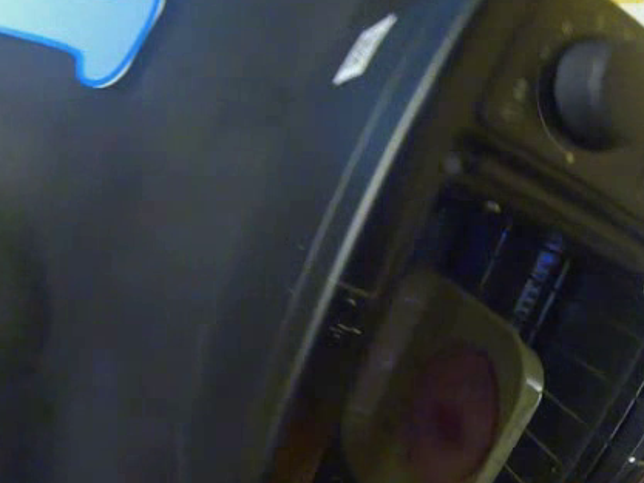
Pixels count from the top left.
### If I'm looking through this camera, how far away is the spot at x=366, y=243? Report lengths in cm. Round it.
Roughly 11 centimetres.

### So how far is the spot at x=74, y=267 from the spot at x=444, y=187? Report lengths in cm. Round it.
Roughly 39 centimetres.

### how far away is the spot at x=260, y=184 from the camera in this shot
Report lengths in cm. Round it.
Roughly 42 centimetres.

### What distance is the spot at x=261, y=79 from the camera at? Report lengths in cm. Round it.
Roughly 40 centimetres.

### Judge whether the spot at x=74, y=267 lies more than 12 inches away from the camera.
Yes.

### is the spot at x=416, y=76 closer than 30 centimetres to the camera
Yes.

